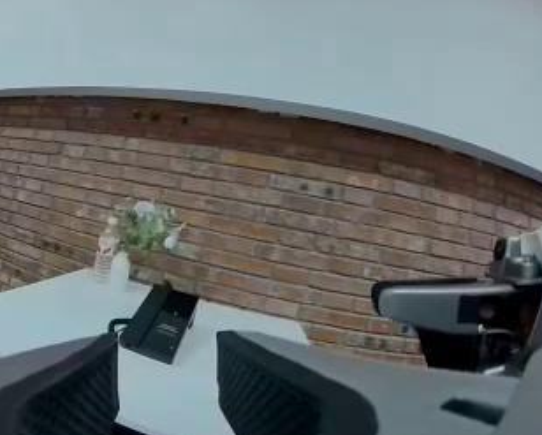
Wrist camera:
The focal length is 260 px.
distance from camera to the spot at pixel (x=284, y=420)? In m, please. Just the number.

0.075

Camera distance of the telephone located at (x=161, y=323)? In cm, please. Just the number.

51.6

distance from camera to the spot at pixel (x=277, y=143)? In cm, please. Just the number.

93.6

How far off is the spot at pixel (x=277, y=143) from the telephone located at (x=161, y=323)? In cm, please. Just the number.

69.1

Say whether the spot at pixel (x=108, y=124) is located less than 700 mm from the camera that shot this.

no

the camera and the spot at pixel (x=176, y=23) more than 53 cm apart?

yes

